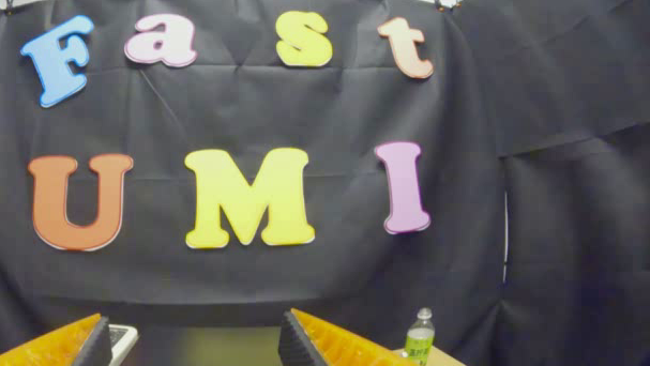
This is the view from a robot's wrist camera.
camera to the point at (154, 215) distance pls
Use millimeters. Roughly 835mm.
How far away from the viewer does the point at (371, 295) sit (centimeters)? Approximately 97.5cm.
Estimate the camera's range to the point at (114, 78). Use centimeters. Its depth is about 89.7cm.
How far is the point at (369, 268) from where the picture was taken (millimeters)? About 964mm.
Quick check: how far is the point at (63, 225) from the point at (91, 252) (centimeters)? Roughly 12.1cm in a straight line.
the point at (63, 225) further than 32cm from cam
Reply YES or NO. YES.
